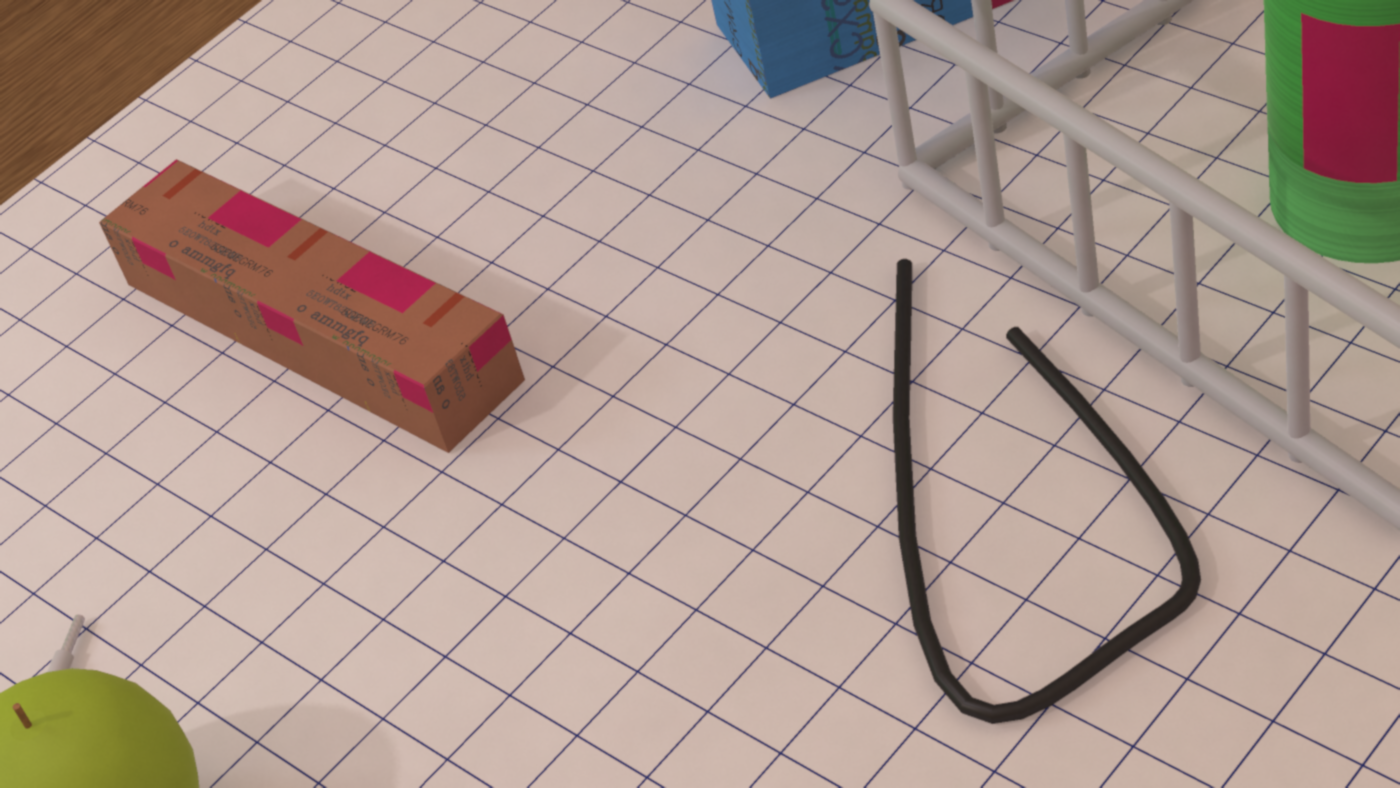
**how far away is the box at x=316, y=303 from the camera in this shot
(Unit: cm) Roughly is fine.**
97

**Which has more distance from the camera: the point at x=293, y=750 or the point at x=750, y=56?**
point at x=750, y=56

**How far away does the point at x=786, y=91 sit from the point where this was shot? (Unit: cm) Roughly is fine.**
107

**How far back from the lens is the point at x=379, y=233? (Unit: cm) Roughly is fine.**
105

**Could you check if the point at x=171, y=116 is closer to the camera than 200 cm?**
Yep.

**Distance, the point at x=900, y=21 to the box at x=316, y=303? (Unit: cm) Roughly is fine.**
25

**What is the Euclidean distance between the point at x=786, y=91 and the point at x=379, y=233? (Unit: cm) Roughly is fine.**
18

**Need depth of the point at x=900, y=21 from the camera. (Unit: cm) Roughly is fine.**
94

